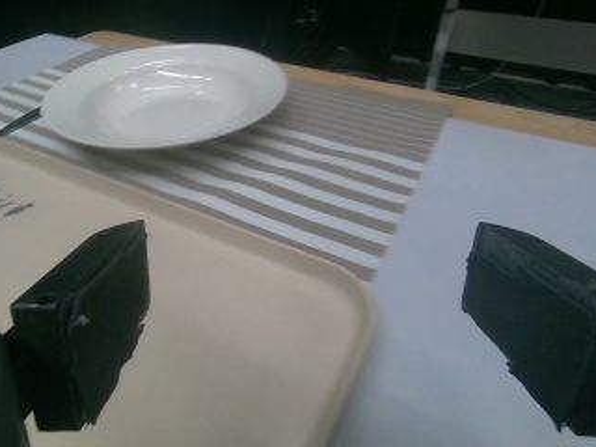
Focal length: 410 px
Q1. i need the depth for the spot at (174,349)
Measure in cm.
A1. Judging by eye, the spot at (174,349) is 19.9 cm from the camera.

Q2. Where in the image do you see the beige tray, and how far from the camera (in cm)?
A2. (224,308), 21.9 cm

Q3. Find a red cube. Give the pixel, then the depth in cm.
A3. I can't find the red cube in this picture.

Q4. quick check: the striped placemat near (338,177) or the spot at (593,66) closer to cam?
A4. In this photo, of the striped placemat near (338,177) and the spot at (593,66), the one closer to the camera is the striped placemat near (338,177).

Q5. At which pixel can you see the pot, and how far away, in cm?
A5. There isn't a pot in this view.

